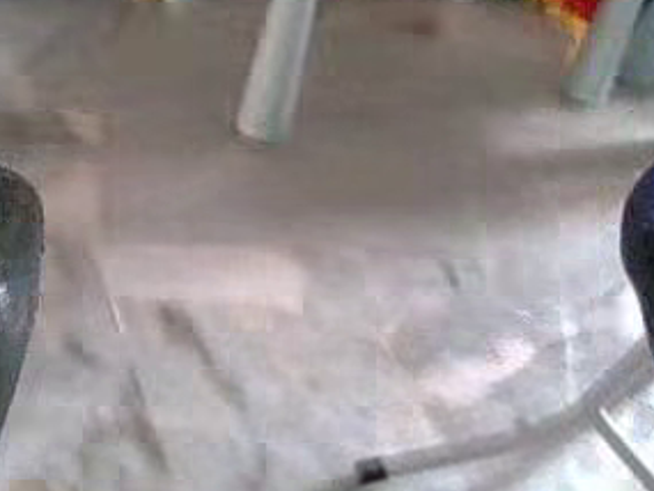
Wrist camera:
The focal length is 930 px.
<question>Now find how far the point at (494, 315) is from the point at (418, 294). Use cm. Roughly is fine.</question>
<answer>Around 10 centimetres, point to point.</answer>
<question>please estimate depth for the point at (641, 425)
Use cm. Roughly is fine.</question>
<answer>Somewhere near 119 centimetres.</answer>
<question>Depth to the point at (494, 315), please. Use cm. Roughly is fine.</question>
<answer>That's 128 centimetres.</answer>
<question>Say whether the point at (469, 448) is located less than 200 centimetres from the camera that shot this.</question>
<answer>Yes</answer>
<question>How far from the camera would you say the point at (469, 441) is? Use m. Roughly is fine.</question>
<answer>Maybe 1.11 metres.</answer>
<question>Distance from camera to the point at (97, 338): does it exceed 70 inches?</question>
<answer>No</answer>
